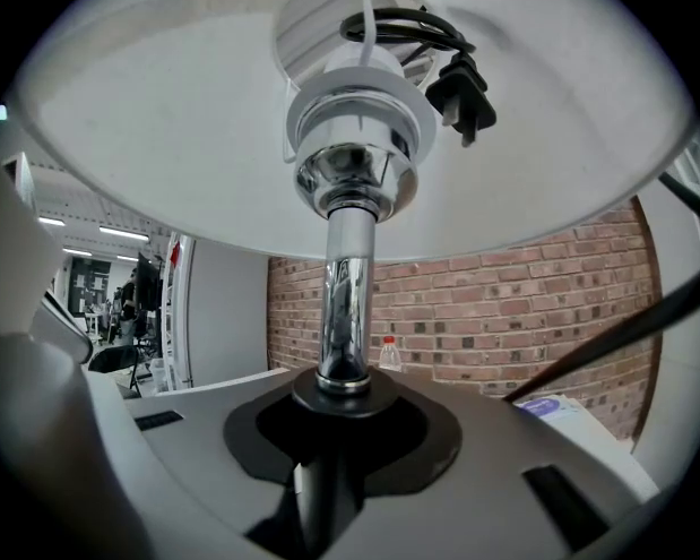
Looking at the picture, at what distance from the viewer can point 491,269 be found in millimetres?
501

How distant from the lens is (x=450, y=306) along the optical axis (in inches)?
22.15

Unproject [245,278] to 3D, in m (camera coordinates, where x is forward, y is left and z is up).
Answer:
(0.944, 0.634, 0.008)

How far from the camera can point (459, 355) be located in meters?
0.52

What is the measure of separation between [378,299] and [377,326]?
0.377 ft

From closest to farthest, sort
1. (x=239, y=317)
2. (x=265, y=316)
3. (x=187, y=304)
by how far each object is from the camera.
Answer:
(x=187, y=304)
(x=239, y=317)
(x=265, y=316)

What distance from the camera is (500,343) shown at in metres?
0.45

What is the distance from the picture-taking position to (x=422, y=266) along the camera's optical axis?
0.64 metres

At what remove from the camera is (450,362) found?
1.746 ft

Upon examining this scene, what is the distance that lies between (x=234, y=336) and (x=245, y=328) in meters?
0.08

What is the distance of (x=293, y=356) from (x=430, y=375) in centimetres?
76.5

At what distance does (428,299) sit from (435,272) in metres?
0.11

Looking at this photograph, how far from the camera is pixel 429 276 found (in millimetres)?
617

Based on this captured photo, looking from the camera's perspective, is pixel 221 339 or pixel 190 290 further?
pixel 221 339

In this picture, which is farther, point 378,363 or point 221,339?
point 221,339

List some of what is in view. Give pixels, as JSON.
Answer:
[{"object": "chrome stem", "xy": [345, 298]}, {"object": "white shade", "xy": [141, 152]}]

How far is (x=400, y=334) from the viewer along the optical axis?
64.5 centimetres

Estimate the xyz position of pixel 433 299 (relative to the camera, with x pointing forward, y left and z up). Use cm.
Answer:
(59.8, -31.1, -7.1)
